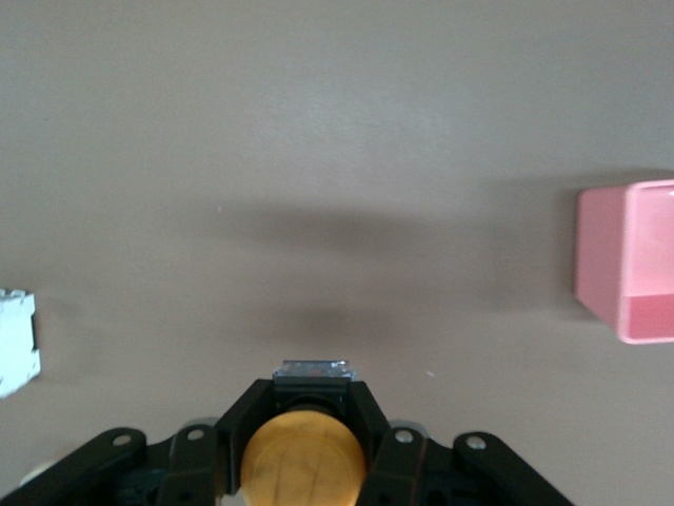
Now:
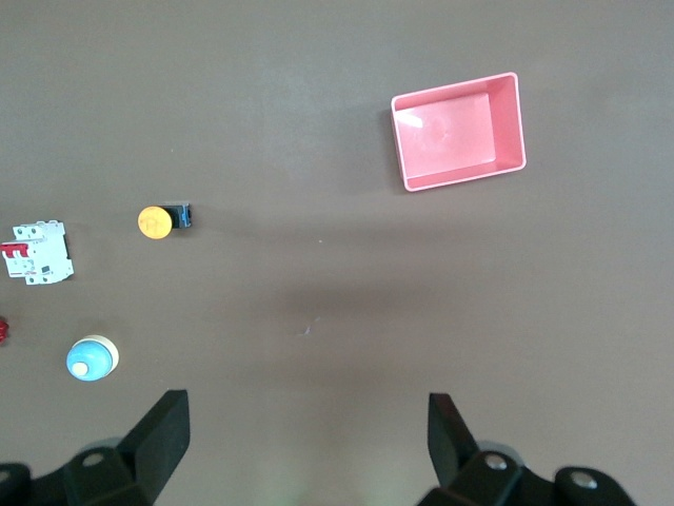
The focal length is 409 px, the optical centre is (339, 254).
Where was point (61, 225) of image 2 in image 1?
[30, 299]
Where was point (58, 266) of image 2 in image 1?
[18, 367]
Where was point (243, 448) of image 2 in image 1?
out of view
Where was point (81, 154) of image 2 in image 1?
[77, 196]
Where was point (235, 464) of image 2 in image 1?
out of view
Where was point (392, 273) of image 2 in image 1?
[532, 433]
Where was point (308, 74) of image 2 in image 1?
[458, 116]
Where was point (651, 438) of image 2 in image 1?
out of view
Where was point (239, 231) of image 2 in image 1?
[307, 343]
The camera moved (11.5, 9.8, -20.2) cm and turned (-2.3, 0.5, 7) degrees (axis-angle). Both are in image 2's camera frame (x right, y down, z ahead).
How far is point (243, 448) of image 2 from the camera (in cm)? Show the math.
In image 1: out of view, so can't triangulate
Depth ≈ 64.1 cm
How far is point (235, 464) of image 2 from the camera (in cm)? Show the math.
In image 1: out of view, so can't triangulate
Depth ≈ 64.8 cm
